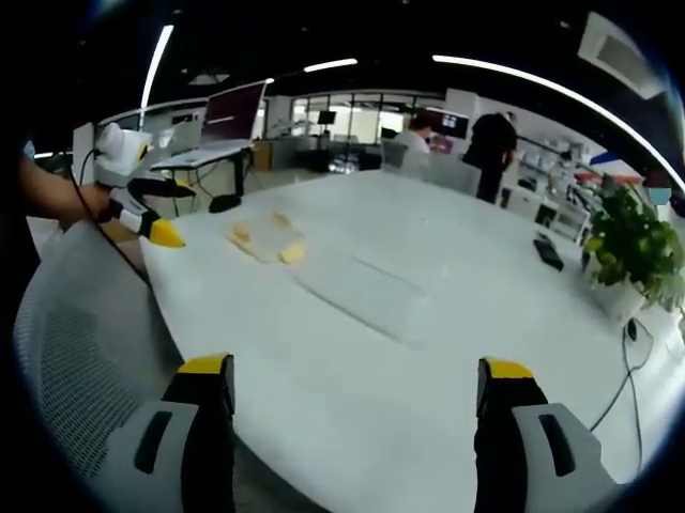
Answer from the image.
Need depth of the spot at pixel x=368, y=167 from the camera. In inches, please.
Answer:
182.9 in.
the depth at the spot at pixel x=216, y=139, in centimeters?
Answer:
66.2 cm.
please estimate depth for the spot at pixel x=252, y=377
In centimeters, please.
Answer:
18.2 cm.
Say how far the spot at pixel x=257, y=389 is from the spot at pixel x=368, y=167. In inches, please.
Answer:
196.2 in.
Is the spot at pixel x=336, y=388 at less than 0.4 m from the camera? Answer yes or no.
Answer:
Yes.
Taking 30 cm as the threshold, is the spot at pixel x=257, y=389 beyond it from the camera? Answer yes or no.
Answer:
No.
